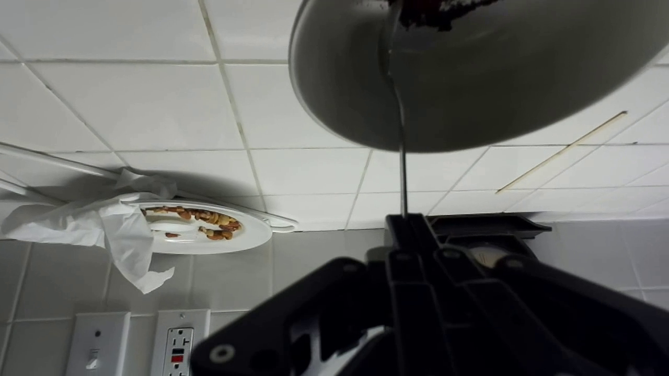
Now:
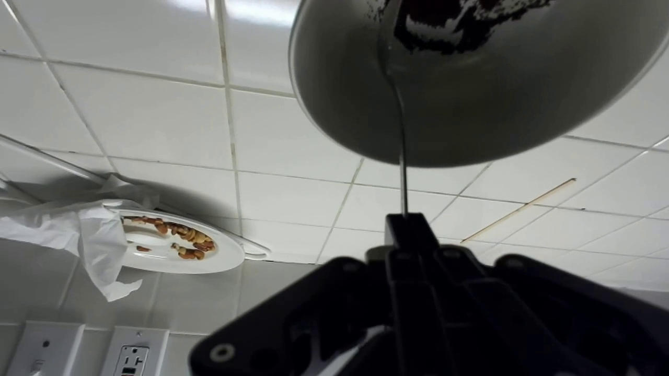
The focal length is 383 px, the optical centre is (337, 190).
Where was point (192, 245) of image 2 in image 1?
[218, 227]
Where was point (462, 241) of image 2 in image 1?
[497, 191]
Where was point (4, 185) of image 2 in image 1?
[24, 191]
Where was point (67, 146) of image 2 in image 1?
[72, 146]
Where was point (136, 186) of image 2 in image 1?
[150, 177]
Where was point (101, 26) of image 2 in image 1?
[69, 14]
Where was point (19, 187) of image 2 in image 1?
[39, 191]
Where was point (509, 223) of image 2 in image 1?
[549, 168]
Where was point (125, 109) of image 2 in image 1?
[119, 101]
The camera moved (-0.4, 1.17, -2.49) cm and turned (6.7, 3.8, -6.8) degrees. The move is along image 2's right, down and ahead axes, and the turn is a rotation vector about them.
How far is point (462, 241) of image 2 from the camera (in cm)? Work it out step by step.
Same point in image 1: (497, 191)
Lens distortion: small
With the camera's turn undone = (497, 191) rotated by (-6.7, -3.8, 6.8) degrees = (466, 253)
Parallax in y = 253 − 241 = 12 px
Pixels from centre = 253 − 190 = 63 px
Depth = (focal length × move down − pixels from centre × move ahead) ÷ parallax = (383 × 1.17 − 63 × (-2.49)) ÷ 12 = (448.11 − (-156.87)) ÷ 12 = 604.98 ÷ 12 = 50.4 cm
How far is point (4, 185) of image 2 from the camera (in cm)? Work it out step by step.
Same point in image 1: (24, 191)
Lens distortion: small
With the camera's turn undone = (24, 191) rotated by (-6.7, -3.8, 6.8) degrees = (-22, 196)
Parallax in x = -22 − 4 = -26 px
Pixels from centre = -22 − 337 = -359 px
Depth = (focal length × move right − pixels from centre × move ahead) ÷ parallax = (383 × (-0.4) − (-359) × (-2.49)) ÷ (-26) = (-153.2 − 893.91) ÷ (-26) = -1047.11 ÷ (-26) = 40.3 cm
